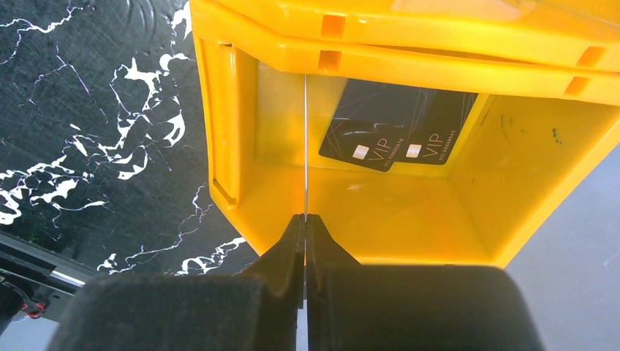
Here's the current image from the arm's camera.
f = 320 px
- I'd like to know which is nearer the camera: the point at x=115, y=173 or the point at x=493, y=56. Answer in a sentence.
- For the point at x=115, y=173 versus the point at x=493, y=56, closer to the camera is the point at x=493, y=56.
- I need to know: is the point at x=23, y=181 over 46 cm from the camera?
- No.
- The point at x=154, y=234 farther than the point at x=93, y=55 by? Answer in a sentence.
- The depth of the point at x=154, y=234 minus the depth of the point at x=93, y=55 comes out to 9.9 cm.
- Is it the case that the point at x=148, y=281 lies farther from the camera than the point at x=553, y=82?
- No.
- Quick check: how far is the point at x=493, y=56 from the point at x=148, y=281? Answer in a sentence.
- The segment joining the point at x=493, y=56 and the point at x=148, y=281 has a length of 11.4 cm.
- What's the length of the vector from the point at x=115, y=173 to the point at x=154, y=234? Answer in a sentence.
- The distance from the point at x=115, y=173 to the point at x=154, y=234 is 6.9 cm.
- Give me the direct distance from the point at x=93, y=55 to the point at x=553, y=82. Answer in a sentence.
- As the crow flies, the point at x=93, y=55 to the point at x=553, y=82 is 22.0 cm.
